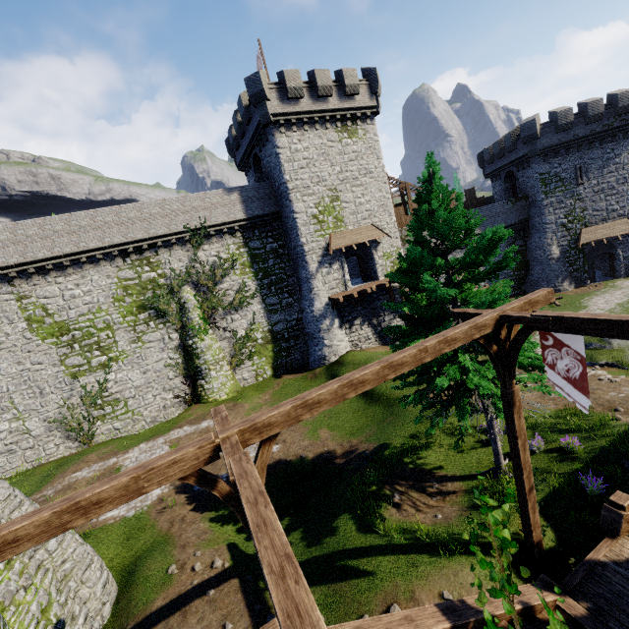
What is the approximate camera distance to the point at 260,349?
2767 centimetres

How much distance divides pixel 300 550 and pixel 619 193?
136ft

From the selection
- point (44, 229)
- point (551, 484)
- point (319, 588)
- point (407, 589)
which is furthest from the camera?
point (44, 229)

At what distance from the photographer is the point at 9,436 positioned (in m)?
21.2

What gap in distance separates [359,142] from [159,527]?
95.9 ft

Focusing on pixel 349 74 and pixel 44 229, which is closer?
pixel 44 229

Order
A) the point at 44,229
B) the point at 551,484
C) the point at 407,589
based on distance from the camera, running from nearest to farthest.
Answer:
the point at 407,589 < the point at 551,484 < the point at 44,229

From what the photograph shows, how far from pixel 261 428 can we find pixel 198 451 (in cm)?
95

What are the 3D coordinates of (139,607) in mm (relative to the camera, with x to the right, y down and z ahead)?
(-5609, 9379, 10055)

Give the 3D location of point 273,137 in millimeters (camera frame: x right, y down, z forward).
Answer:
(-3117, -13555, 24031)

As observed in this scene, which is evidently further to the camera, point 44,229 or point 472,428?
point 44,229

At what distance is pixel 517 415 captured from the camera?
7.30 meters

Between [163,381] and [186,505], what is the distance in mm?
12510

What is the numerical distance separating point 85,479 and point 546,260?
42431mm

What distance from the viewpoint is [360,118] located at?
26.8 meters

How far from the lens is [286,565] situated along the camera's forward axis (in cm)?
237

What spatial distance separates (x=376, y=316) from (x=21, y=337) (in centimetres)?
2664

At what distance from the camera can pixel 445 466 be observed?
12609 millimetres

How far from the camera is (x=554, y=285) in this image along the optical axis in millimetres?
32438

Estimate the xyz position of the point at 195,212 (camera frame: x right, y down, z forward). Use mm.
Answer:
(-9261, -7889, 24391)

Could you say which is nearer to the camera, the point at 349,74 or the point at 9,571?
the point at 9,571

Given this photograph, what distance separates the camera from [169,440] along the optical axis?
67.0 ft

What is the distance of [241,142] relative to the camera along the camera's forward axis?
95.9ft
